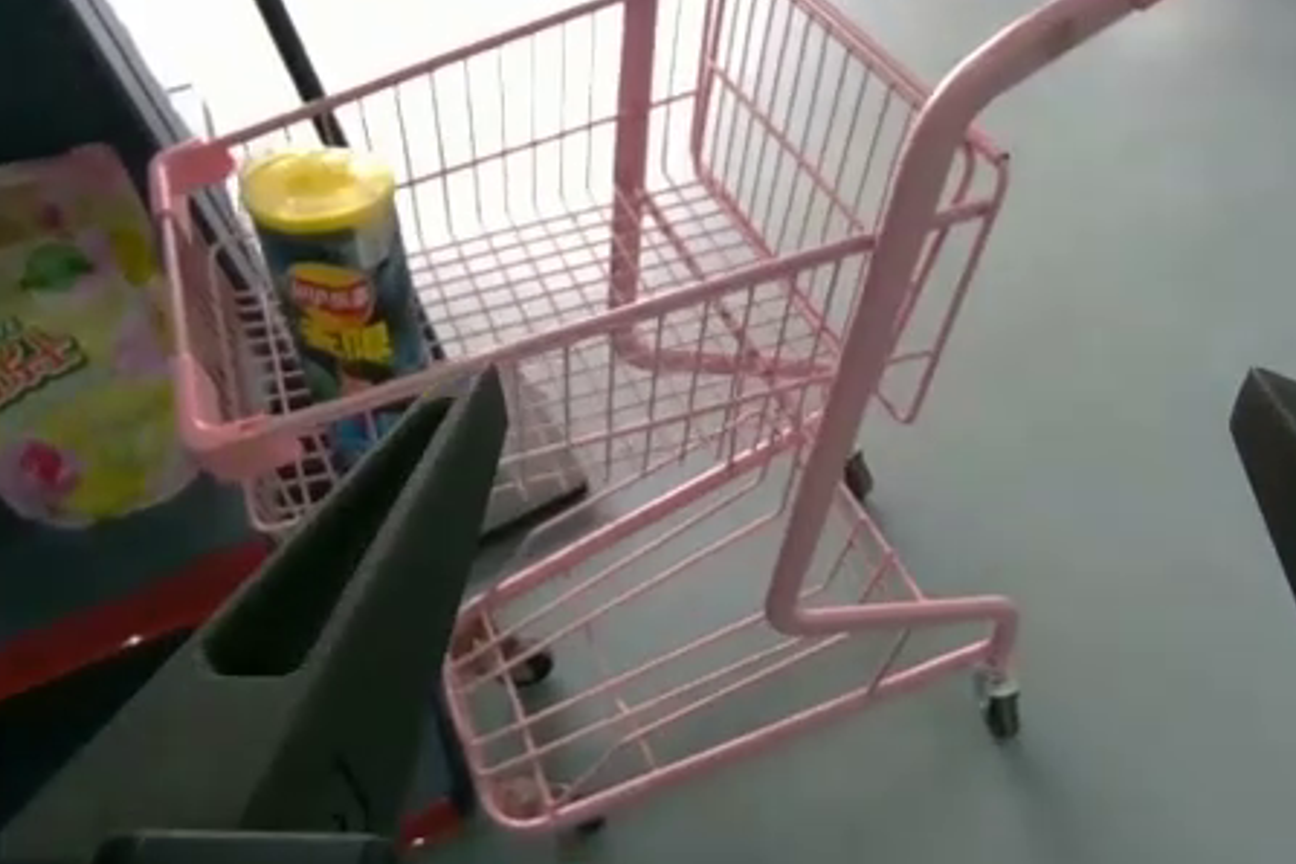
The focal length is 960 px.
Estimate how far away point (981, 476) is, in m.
1.365
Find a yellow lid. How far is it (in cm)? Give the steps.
Location: (314, 189)
Endpoints: (242, 191), (392, 191)
Apparent span = 392 - 242 = 150 px
Physical span: about 7.0 cm
Depth = focal length * physical span / apparent span = 960 * 7.0 / 150 = 44.8 cm
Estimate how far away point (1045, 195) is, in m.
1.796
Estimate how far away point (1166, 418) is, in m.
1.430
